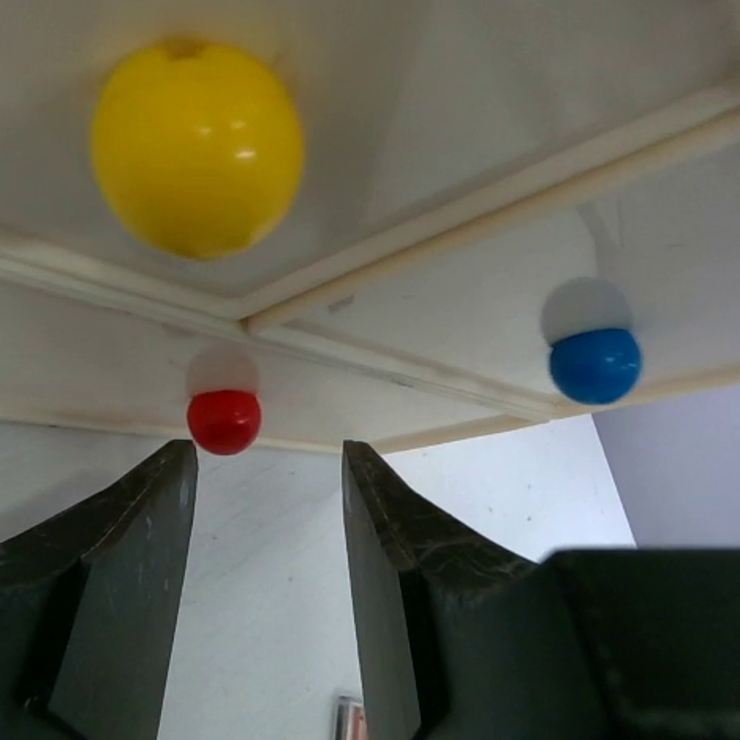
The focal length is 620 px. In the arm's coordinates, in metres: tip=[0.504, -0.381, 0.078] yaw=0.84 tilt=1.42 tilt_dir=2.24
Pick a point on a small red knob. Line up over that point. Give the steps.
Small red knob: pixel (223, 421)
Going straight down, the gripper lands at: (225, 468)
Offset right in the picture ~ -0.006 m
Offset up in the picture ~ 0.010 m
Picture right, in the arm's axes = (cos(yaw), sin(yaw)) = (cos(0.84), sin(0.84)) = (0.667, 0.745)
Picture up, in the arm's axes = (-sin(yaw), cos(yaw)) = (-0.745, 0.667)
Move = offset right * picture right + offset up * picture up = -0.006 * (0.667, 0.745) + 0.010 * (-0.745, 0.667) = (-0.011, 0.002) m
Goal = tip + move = (0.504, -0.381) + (-0.011, 0.002) = (0.493, -0.379) m
Length of the move = sqrt((-0.011)**2 + 0.002**2) = 0.011 m
Lined up already (within 0.02 m)? 0.011 < 0.02, so yes
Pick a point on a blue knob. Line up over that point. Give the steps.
Blue knob: pixel (593, 364)
Going straight down, the gripper lands at: (225, 468)
Offset right in the picture ~ 0.027 m
Offset up in the picture ~ 0.011 m
Picture right, in the arm's axes = (cos(yaw), sin(yaw)) = (cos(0.84), sin(0.84)) = (0.667, 0.745)
Picture up, in the arm's axes = (-sin(yaw), cos(yaw)) = (-0.745, 0.667)
Move = offset right * picture right + offset up * picture up = 0.027 * (0.667, 0.745) + 0.011 * (-0.745, 0.667) = (0.010, 0.027) m
Goal = tip + move = (0.504, -0.381) + (0.010, 0.027) = (0.514, -0.354) m
Length of the move = sqrt(0.010**2 + 0.027**2) = 0.029 m
Lined up already (within 0.02 m)? 0.029 >= 0.02, so no
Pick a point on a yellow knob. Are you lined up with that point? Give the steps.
Yellow knob: pixel (198, 147)
Going straight down, the gripper lands at: (225, 468)
Offset right in the picture ~ -0.076 m
Offset up in the picture ~ -0.008 m, ignoring height (the point only appears above the landing spot because of the viewpoint)
Picture right, in the arm's axes = (cos(yaw), sin(yaw)) = (cos(0.84), sin(0.84)) = (0.667, 0.745)
Picture up, in the arm's axes = (-sin(yaw), cos(yaw)) = (-0.745, 0.667)
Move = offset right * picture right + offset up * picture up = -0.076 * (0.667, 0.745) + (-0.008) * (-0.745, 0.667) = (-0.045, -0.062) m
Goal = tip + move = (0.504, -0.381) + (-0.045, -0.062) = (0.459, -0.443) m
Length of the move = sqrt((-0.045)**2 + (-0.062)**2) = 0.077 m
Lined up (within 0.02 m)? 0.077 >= 0.02, so no
